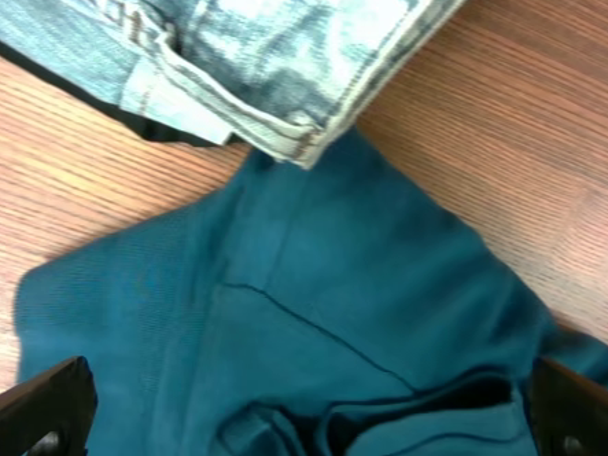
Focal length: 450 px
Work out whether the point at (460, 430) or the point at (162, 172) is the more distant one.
The farther one is the point at (460, 430).
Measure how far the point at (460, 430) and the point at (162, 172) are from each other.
~20.0 cm
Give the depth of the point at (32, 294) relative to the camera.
Maybe 19.6 cm.
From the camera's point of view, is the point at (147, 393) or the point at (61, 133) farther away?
The point at (147, 393), by depth.
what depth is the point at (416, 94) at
19.6 cm from the camera.
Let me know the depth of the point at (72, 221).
I'd estimate 19.3 cm.
